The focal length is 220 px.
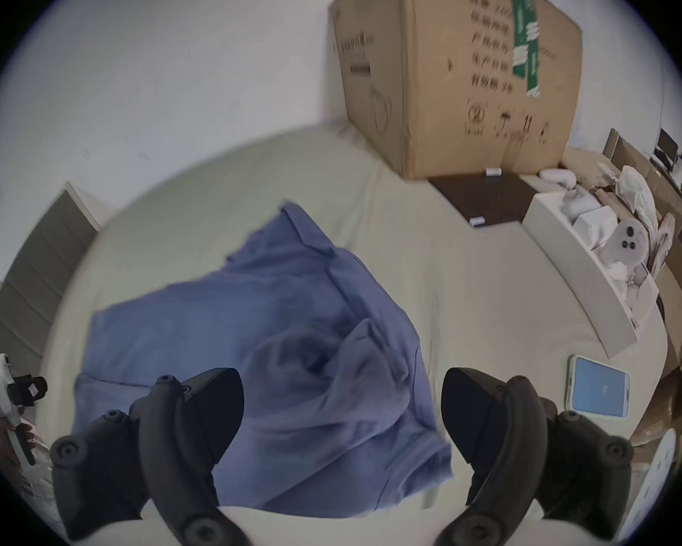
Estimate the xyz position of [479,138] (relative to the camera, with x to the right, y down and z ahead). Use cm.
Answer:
(28.0, -27.2, 33.7)

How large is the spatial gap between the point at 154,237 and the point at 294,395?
21.54 inches

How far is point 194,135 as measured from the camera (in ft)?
2.214

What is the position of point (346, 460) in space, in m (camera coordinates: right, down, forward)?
(0.005, 0.163, 0.147)

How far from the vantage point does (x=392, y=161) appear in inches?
17.31

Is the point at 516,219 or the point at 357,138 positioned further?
the point at 357,138

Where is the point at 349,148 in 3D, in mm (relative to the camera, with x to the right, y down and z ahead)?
(24, -338, 540)

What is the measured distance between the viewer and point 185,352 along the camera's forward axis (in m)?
0.235

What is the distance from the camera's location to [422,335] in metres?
0.221

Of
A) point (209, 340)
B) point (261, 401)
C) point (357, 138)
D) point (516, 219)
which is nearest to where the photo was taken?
point (261, 401)

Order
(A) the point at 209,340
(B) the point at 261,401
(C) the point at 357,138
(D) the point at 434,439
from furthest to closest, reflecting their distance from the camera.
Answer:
(C) the point at 357,138, (A) the point at 209,340, (B) the point at 261,401, (D) the point at 434,439

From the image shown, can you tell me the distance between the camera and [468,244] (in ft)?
0.939

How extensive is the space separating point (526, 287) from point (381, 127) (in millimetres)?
447

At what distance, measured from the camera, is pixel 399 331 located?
19.8cm

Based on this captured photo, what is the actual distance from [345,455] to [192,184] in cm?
81.3

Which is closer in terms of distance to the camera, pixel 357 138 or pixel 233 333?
pixel 233 333

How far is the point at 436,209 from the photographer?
0.339 metres

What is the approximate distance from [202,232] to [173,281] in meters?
0.125

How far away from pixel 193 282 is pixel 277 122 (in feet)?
2.519

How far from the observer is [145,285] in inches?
13.13

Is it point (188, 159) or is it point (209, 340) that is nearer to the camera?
point (209, 340)

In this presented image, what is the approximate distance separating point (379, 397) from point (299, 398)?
0.076 metres

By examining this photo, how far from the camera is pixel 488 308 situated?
22.4 centimetres
